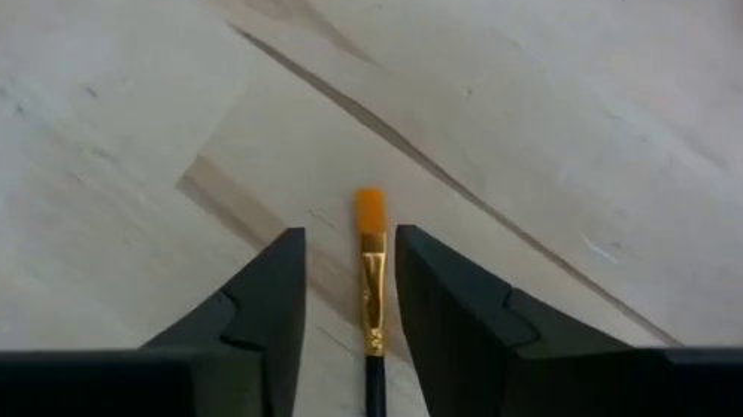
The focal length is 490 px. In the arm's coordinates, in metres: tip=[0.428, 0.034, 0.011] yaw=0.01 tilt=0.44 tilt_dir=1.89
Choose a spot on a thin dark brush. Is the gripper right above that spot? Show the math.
Thin dark brush: pixel (370, 277)
Where the gripper would land: (365, 246)
Offset right in the image ≈ 0.002 m
Offset up in the image ≈ -0.008 m
Image right, in the arm's axes = (cos(yaw), sin(yaw)) = (cos(0.01), sin(0.01)) = (1.000, 0.010)
Image up, in the arm's axes = (-sin(yaw), cos(yaw)) = (-0.010, 1.000)
Move = offset right * image right + offset up * image up = 0.002 * (1.000, 0.010) + (-0.008) * (-0.010, 1.000) = (0.002, -0.008) m
New position = tip + move = (0.428, 0.034) + (0.002, -0.008) = (0.430, 0.026) m
Length of the move = sqrt(0.002^2 + (-0.008)^2) = 0.008 m
Lined up (within 0.02 m)? 0.008 < 0.02, so yes
